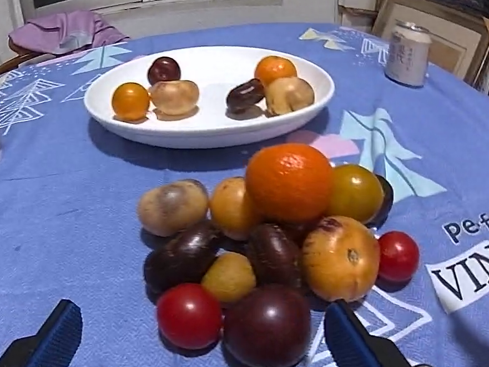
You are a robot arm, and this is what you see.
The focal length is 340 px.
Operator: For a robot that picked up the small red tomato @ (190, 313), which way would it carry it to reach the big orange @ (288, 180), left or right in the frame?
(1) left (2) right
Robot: 2
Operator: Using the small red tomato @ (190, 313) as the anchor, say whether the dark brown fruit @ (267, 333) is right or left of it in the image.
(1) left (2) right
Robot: 2
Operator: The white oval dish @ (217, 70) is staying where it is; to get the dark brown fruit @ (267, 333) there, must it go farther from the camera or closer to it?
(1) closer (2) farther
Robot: 2
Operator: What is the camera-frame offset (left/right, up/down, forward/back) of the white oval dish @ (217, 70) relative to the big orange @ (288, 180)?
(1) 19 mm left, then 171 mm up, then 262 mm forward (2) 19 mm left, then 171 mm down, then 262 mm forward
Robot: 1
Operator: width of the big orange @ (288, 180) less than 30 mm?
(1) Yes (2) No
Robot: 2
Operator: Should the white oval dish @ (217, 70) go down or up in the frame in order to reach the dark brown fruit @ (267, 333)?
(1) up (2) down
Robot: 2
